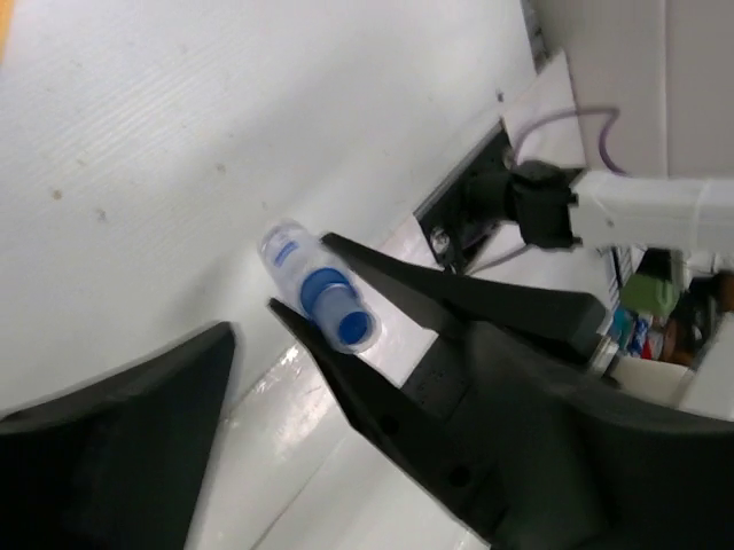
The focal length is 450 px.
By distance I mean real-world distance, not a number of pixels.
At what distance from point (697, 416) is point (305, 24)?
0.391m

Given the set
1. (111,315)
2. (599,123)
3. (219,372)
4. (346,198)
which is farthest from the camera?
(599,123)

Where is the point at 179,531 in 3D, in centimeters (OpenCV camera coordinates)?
(-4.6, 6.0, 10.7)

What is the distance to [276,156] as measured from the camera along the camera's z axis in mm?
370

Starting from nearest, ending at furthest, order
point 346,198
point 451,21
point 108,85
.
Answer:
1. point 108,85
2. point 346,198
3. point 451,21

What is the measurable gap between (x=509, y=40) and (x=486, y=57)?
0.190 feet

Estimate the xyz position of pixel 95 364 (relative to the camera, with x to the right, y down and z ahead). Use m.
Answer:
(-0.187, 0.057, 0.302)

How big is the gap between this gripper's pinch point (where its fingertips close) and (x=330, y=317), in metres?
0.024

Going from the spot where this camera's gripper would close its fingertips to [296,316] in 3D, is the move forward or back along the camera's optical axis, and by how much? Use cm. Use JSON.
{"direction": "forward", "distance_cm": 4.0}

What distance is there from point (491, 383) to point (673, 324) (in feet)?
18.944

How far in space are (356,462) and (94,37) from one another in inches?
17.64

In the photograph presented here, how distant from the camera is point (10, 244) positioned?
0.852 ft

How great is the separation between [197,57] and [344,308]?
0.247 m

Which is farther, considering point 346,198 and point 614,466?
point 346,198

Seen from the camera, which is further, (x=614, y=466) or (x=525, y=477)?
(x=525, y=477)

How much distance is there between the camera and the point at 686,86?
0.593m

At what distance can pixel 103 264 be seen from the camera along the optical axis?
29.5 centimetres

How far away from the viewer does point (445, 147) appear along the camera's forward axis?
0.516 meters

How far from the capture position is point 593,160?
0.755 metres

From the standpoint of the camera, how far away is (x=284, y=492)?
438mm

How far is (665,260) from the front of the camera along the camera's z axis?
55.27 inches

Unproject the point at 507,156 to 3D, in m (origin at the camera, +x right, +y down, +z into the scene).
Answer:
(0.184, -0.169, 0.601)

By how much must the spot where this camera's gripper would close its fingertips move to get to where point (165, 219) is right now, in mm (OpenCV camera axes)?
(-140, -61, 168)

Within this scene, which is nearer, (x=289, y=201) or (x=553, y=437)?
(x=553, y=437)

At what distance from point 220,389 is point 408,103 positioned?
1.319 feet

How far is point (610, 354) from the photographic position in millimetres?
152

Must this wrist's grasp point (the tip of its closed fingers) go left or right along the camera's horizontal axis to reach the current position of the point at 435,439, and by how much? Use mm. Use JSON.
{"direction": "right", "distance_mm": 28}
